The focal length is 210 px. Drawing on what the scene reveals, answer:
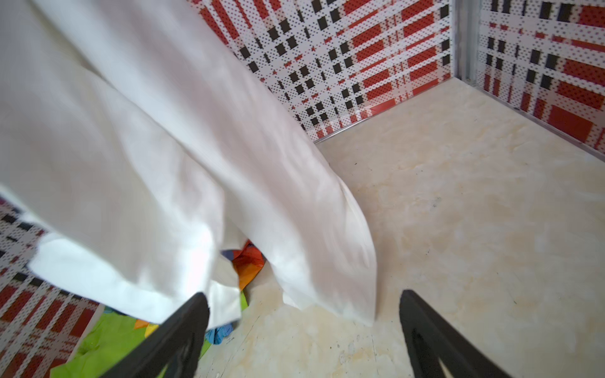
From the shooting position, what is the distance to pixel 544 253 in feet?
0.82

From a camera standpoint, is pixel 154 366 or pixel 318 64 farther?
pixel 318 64

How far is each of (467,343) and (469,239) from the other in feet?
0.96

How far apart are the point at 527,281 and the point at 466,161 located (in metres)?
0.19

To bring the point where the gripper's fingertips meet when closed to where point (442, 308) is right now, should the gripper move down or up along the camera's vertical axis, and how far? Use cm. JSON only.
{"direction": "down", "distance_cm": 9.3}

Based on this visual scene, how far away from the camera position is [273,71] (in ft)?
1.78

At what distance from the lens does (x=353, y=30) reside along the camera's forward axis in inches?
19.49

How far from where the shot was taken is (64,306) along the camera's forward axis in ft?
2.00

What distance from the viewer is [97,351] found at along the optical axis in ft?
1.51

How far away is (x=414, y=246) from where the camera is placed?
1.054 feet

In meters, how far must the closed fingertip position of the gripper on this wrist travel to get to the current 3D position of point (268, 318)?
0.31

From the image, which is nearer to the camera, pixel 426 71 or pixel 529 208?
pixel 529 208

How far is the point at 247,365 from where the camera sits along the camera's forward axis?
32.3 cm

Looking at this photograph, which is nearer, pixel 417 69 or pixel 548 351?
pixel 548 351

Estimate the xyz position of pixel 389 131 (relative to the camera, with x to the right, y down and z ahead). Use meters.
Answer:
(0.201, -0.119, 0.510)

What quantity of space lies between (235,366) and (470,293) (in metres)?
0.35

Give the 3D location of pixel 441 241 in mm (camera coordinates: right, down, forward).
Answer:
(198, 77, 309)

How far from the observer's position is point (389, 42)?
0.52m

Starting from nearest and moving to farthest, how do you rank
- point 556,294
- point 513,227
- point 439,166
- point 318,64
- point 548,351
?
point 548,351 < point 556,294 < point 513,227 < point 439,166 < point 318,64

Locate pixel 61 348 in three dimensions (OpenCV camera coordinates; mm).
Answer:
(-669, 421, 579)

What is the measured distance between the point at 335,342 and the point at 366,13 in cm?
60.0

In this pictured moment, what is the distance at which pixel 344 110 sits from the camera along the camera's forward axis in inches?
24.61

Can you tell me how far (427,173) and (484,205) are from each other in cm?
10.0

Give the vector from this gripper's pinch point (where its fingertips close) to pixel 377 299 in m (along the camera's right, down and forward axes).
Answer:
(0.102, 0.101, 0.205)

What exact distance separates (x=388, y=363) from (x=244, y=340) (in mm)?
225

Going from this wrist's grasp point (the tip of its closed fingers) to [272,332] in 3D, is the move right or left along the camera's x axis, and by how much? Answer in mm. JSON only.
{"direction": "left", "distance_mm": 53}

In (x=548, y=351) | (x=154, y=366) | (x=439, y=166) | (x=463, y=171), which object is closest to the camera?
(x=154, y=366)
